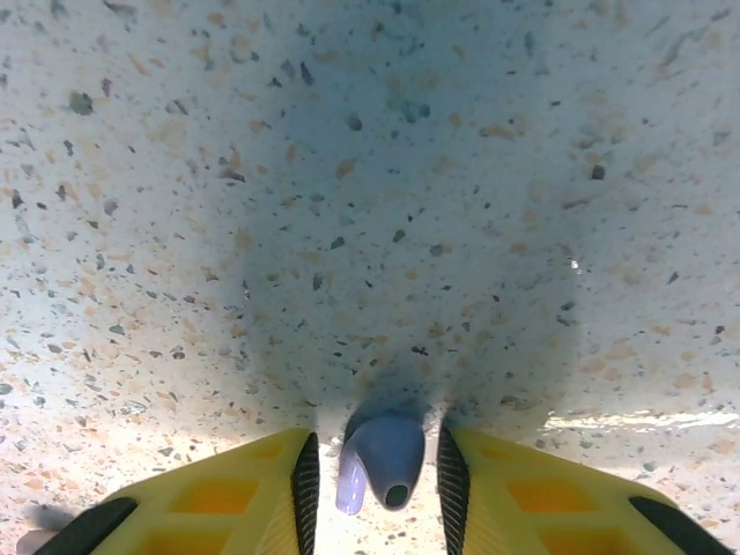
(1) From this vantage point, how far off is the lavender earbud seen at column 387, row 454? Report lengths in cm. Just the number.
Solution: 8.3
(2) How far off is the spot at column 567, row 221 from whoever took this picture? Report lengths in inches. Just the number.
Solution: 2.7
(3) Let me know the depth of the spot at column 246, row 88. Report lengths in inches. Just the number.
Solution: 2.5
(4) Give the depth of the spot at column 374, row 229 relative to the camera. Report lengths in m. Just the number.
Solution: 0.072
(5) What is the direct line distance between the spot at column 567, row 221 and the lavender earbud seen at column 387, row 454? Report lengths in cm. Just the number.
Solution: 5.1
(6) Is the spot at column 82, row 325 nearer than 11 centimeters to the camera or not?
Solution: Yes
